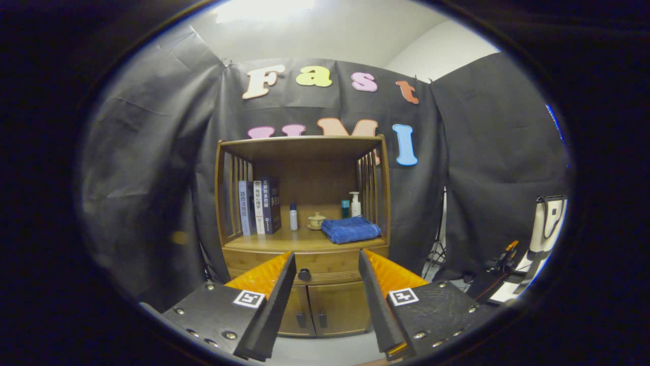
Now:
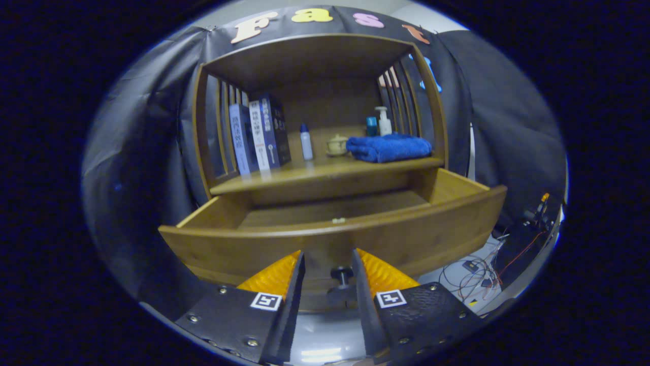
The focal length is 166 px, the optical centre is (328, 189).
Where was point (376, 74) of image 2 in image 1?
[356, 158]
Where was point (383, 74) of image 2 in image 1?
[360, 159]
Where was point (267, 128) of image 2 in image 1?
[265, 205]
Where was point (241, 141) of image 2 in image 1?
[246, 211]
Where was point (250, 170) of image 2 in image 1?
[250, 233]
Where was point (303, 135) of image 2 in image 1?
[292, 212]
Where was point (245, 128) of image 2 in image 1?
[249, 200]
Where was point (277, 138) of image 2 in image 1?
[272, 213]
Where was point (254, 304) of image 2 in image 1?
on the gripper
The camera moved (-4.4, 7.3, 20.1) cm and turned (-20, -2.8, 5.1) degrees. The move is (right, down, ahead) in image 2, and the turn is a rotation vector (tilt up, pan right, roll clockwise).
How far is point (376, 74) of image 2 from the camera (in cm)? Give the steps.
Match in image 1: (356, 158)
Lens distortion: too large to triangulate
Depth by eye ≈ 49.1 cm
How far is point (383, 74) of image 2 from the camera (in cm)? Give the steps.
Match in image 1: (360, 159)
Lens distortion: too large to triangulate
Depth by eye ≈ 46.0 cm
